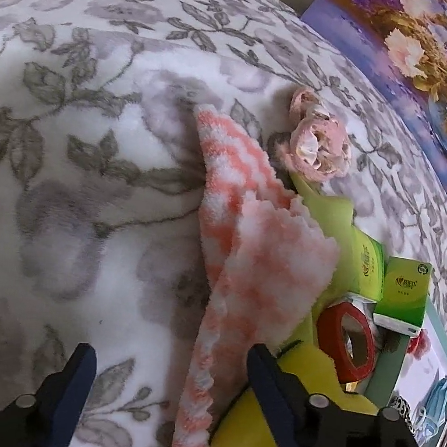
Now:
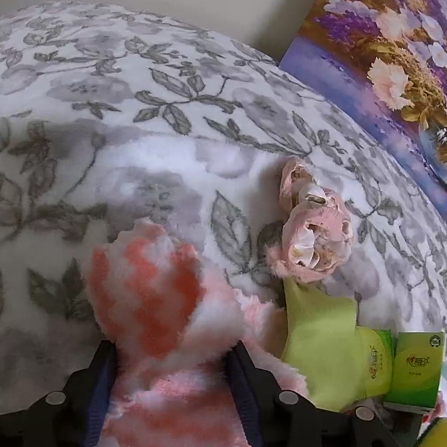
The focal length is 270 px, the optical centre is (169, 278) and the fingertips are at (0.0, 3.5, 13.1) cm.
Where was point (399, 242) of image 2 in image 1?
[395, 184]
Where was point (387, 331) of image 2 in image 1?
[379, 244]
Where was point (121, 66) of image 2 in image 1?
out of view
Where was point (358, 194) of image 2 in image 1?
[361, 131]
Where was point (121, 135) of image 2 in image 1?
[157, 44]
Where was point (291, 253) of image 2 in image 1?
[298, 152]
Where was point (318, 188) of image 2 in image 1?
[324, 109]
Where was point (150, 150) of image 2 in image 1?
[181, 59]
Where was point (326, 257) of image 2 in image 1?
[327, 165]
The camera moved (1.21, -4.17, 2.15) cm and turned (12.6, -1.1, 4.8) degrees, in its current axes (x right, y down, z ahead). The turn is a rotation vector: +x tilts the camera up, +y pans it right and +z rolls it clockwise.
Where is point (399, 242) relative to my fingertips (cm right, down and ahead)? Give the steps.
In image 1: (395, 184)
Lens distortion: too large to triangulate
Estimated depth: about 20.6 cm
Right of the camera: about 24.3 cm
Down from the camera: about -3.8 cm
Offset = (right, down, depth) - fingertips = (24.3, -3.8, 20.6) - (0.0, 3.5, 13.1) = (24.3, -7.3, 7.5) cm
Between the fingers? no
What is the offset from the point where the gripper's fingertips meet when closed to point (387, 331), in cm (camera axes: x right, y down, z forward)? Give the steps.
In image 1: (379, 244)
Lens distortion: too large to triangulate
Estimated depth: about 13.9 cm
Right of the camera: about 15.2 cm
Down from the camera: about 3.7 cm
Offset = (right, down, depth) - fingertips = (15.2, 3.7, 13.9) - (0.0, 3.5, 13.1) = (15.2, 0.2, 0.8) cm
Between the fingers? no
